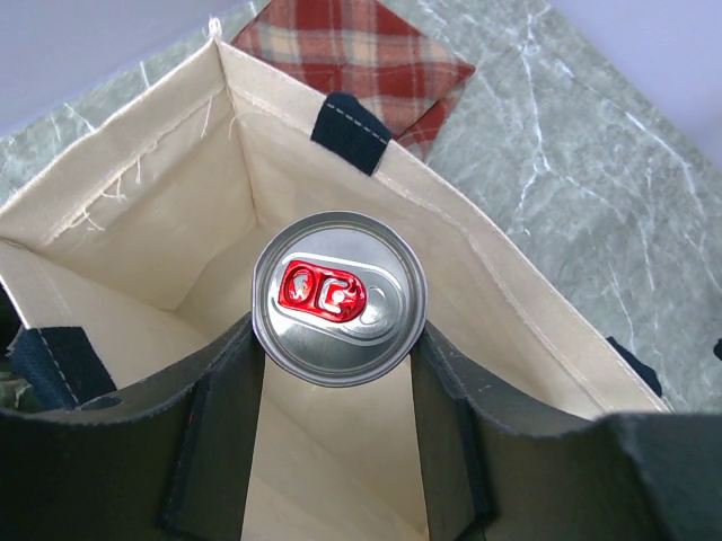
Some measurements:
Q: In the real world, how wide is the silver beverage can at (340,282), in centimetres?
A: That'd be about 5.1 centimetres.
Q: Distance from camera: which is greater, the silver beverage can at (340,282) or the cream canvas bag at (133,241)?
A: The cream canvas bag, I'd say.
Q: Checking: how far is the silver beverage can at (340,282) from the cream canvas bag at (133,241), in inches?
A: Approximately 7.2 inches.
